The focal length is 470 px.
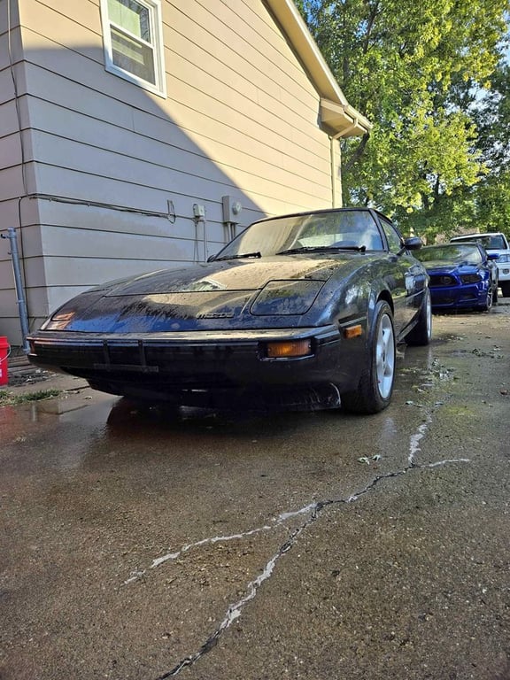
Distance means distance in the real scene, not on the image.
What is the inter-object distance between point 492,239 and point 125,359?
1259 centimetres

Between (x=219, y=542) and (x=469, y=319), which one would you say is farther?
(x=469, y=319)

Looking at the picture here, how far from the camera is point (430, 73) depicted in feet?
44.6

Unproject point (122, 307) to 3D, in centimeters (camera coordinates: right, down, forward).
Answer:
(-75, -18, 265)

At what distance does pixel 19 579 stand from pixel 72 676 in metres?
0.47

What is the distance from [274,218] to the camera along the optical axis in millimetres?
4105

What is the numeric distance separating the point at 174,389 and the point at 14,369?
2.74 m

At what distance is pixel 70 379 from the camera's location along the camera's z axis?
4.25 meters

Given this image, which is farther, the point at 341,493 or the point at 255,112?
the point at 255,112

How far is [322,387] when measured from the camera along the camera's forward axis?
7.52ft

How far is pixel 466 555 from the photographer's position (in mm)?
1461

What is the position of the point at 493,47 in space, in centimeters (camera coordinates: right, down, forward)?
(723, -887, 1412)

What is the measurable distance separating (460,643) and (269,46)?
9.43 meters

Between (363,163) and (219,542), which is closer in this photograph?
(219,542)

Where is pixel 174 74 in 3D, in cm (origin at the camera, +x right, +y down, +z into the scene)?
(-107, -354, 622)

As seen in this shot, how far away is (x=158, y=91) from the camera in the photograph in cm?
597

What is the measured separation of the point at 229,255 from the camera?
3.80 metres

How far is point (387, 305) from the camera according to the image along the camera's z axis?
120 inches

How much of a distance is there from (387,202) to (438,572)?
50.4 ft

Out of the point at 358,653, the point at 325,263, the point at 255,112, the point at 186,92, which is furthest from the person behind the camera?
the point at 255,112

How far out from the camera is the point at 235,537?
1.61 meters

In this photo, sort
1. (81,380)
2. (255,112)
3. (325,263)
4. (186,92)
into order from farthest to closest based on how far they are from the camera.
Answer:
(255,112), (186,92), (81,380), (325,263)

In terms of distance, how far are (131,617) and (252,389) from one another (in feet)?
3.86
